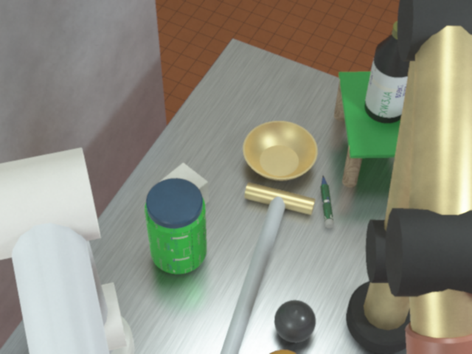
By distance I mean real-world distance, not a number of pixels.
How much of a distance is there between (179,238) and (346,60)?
162.1cm

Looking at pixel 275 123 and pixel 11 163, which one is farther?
pixel 275 123

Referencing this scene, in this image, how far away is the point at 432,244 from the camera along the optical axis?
0.707m

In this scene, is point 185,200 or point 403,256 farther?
point 185,200

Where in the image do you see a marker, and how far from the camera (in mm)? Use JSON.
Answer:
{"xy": [327, 203], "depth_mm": 1303}

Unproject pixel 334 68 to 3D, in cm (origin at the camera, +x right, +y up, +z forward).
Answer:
(31.5, 34.6, 262.5)

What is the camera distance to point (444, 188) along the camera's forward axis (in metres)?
0.738

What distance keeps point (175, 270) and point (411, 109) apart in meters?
0.487

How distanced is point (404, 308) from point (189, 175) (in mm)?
393

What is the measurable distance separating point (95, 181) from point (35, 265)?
37.88 inches

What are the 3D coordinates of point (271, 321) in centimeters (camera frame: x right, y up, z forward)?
(5.1, -21.1, 119.5)

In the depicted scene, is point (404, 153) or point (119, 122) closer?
point (404, 153)

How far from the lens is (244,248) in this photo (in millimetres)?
1268

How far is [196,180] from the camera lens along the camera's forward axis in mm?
1277

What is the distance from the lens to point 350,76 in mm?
1362

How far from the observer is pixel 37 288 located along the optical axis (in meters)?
0.698

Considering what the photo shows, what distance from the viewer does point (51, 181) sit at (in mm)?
712

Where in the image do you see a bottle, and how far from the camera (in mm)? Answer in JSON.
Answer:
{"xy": [387, 82], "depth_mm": 1229}

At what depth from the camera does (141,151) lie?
1816mm
